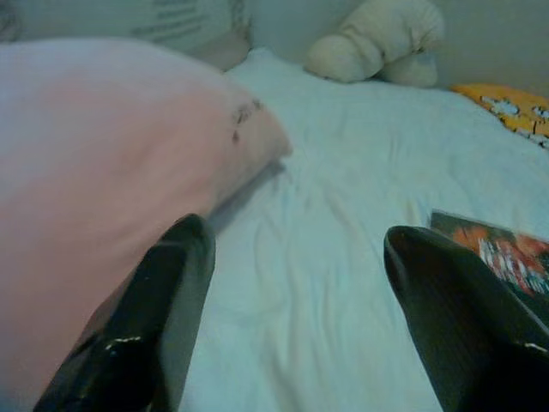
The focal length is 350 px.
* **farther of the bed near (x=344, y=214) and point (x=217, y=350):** the bed near (x=344, y=214)
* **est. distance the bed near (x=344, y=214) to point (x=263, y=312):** 187 millimetres
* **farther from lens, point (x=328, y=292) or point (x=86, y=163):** point (x=328, y=292)
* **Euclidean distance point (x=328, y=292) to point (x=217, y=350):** 113 millimetres
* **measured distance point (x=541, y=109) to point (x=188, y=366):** 1402 millimetres
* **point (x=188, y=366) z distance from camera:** 76 millimetres
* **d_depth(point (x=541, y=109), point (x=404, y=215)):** 664 millimetres
